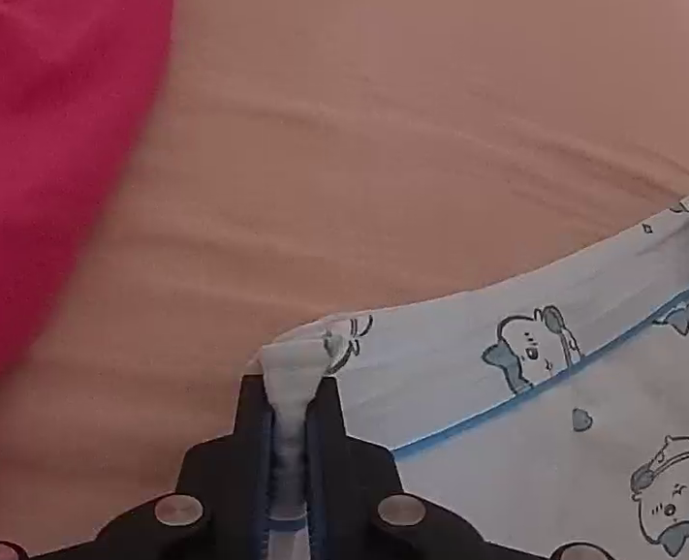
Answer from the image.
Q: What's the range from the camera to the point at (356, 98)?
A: Approx. 7.5 in
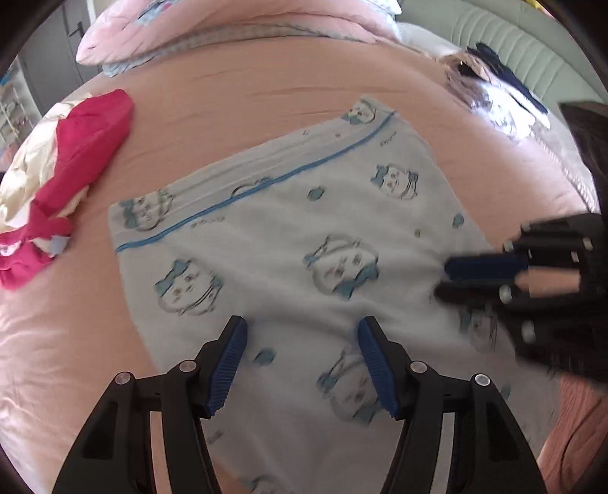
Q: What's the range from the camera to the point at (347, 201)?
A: Approx. 6.6 in
